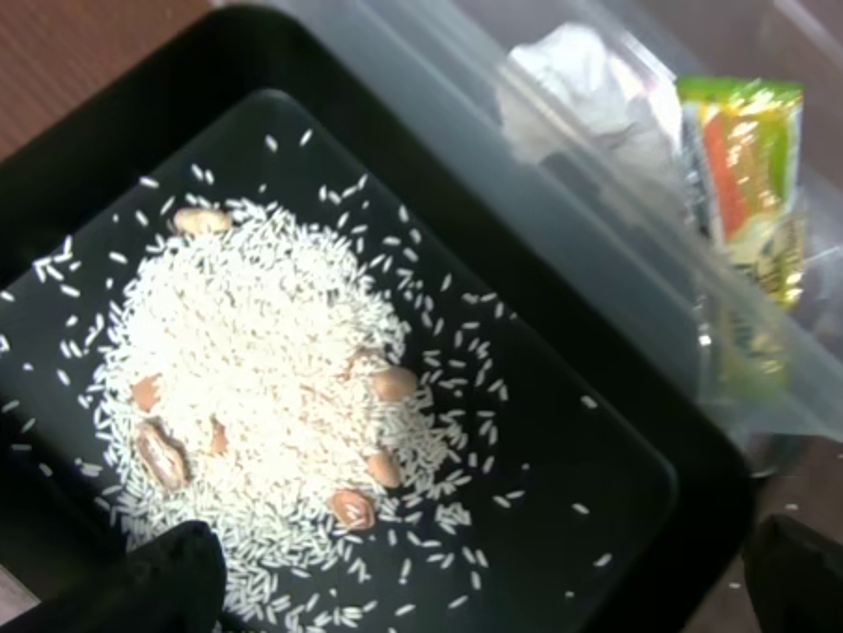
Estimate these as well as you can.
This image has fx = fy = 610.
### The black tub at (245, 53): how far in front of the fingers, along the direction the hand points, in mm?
185 millimeters

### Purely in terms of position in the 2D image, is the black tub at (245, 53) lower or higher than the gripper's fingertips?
higher

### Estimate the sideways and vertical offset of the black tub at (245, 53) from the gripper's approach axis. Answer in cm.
9.0 centimeters to the left; 6.9 centimeters up

